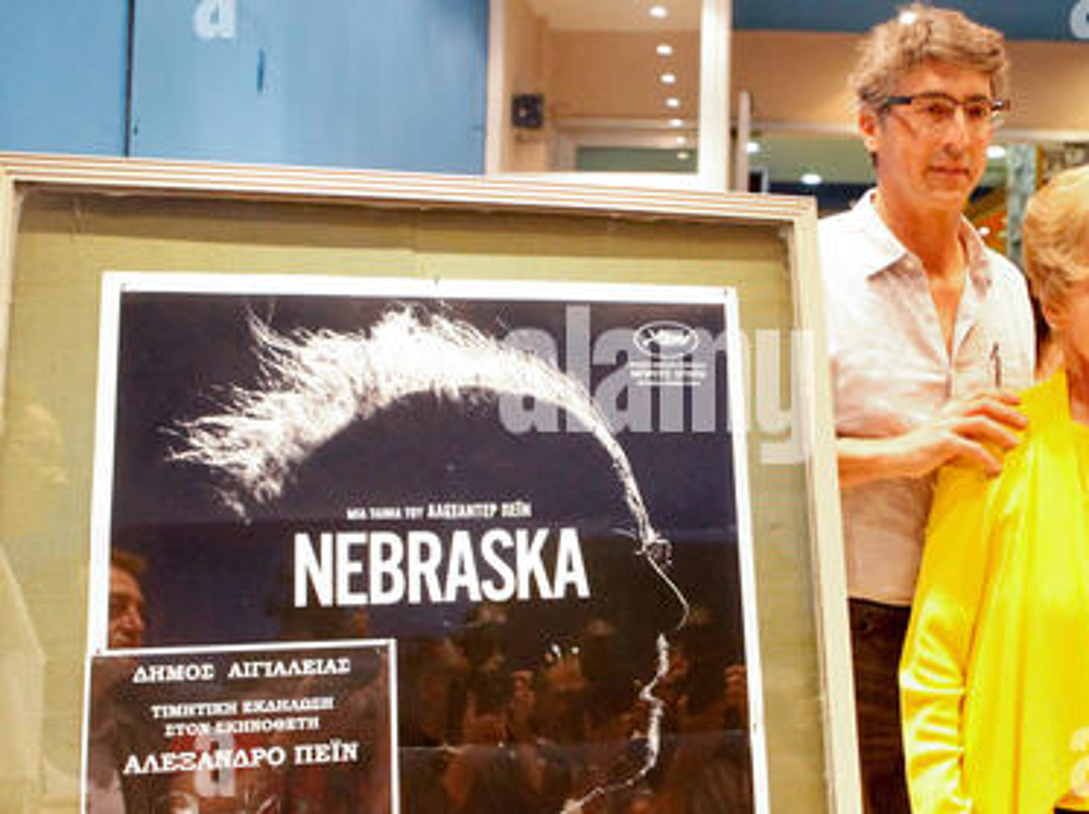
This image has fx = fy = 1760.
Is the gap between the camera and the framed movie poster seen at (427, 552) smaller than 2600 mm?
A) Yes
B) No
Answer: A)
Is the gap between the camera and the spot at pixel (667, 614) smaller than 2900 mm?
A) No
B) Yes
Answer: B)
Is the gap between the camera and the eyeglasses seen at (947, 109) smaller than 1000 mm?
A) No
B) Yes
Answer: A)
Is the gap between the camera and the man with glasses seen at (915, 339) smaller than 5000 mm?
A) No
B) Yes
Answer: B)
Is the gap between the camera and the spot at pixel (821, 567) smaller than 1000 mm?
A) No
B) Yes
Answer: A)
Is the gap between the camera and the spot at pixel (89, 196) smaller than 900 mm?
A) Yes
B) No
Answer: B)
